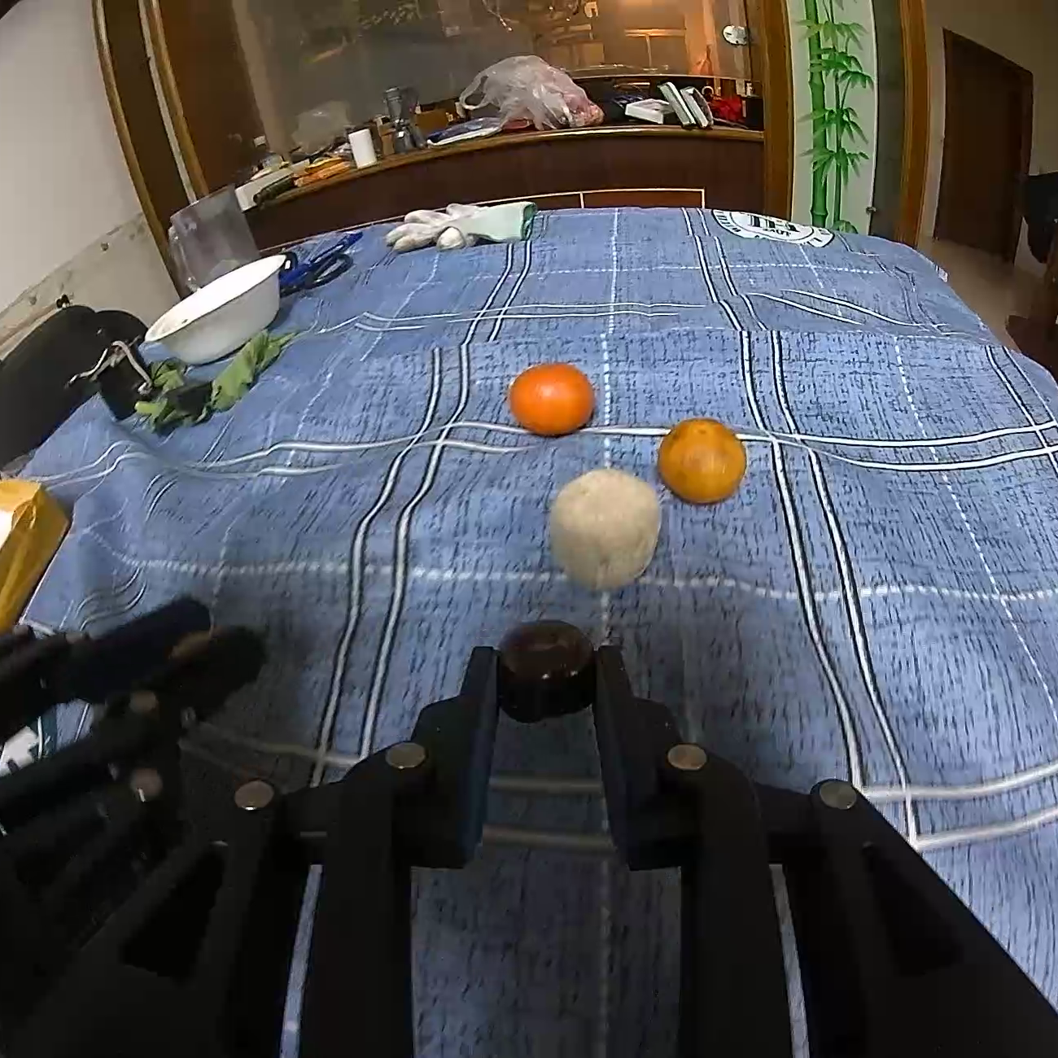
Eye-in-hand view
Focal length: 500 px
Q1. To pick up the pale fruit seen at [605, 527], how wide is it across in millimetres?
A1. 34 mm

Q2. nearer the camera? the tablecloth seen at [913, 505] or the dark round fruit seen at [545, 668]
A2. The dark round fruit

Q3. How far into the scene is the pale fruit seen at [605, 527], counting from the camera in millimetres?
A3. 144 mm

